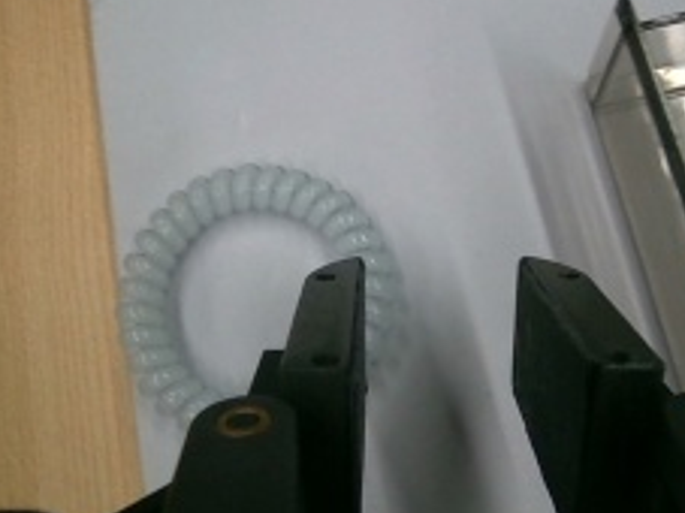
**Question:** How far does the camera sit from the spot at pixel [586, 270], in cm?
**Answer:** 12.1 centimetres or so.

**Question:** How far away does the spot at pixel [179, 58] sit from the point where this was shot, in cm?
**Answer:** It's 14.2 centimetres away.

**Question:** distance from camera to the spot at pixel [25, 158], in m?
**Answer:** Estimated at 0.164 metres.

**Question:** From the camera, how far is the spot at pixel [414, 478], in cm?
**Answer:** Roughly 11.6 centimetres from the viewpoint.

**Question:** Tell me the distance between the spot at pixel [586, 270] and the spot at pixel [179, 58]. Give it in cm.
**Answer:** Approximately 9.5 centimetres.

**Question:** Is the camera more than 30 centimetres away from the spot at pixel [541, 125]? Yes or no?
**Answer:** No

